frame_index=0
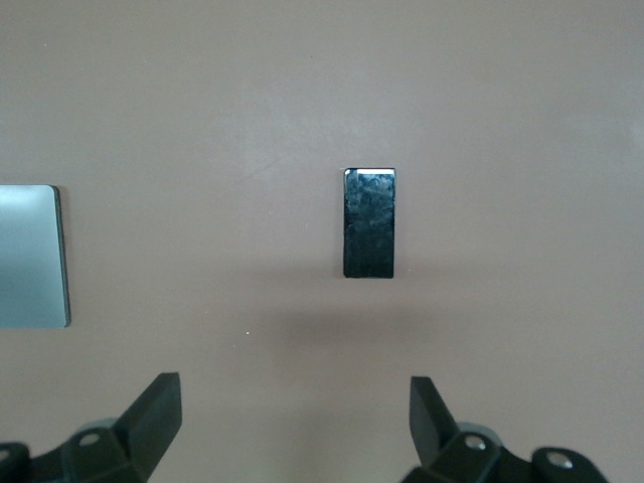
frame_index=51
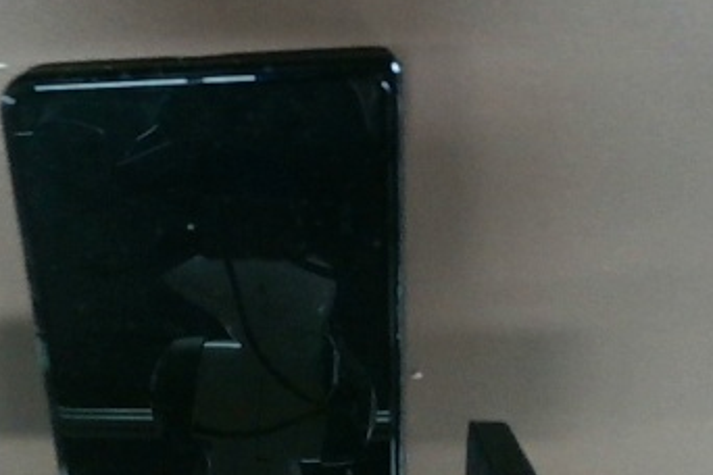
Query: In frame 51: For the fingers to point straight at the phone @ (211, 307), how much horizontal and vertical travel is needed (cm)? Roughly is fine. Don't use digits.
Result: Left: zero centimetres; up: three centimetres
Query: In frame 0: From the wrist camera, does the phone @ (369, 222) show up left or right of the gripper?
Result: Right
